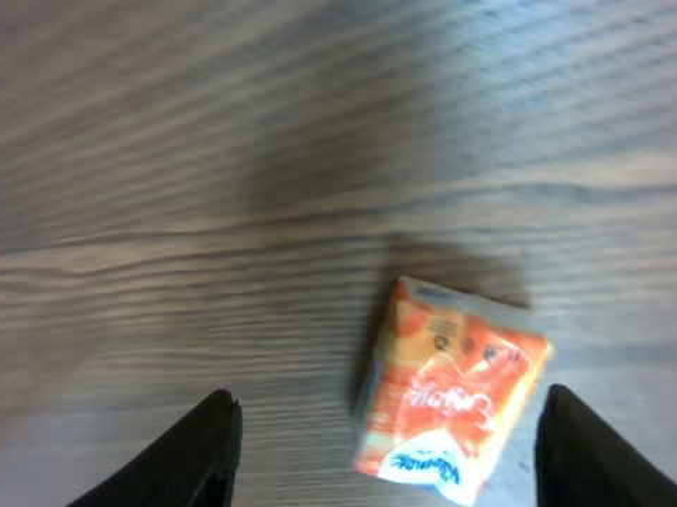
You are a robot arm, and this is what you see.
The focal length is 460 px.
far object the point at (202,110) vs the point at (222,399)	the point at (202,110)
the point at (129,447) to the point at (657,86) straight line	0.257 metres
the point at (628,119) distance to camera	0.139 metres
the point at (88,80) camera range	0.161 metres
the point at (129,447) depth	0.219 metres
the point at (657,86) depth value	0.135 metres
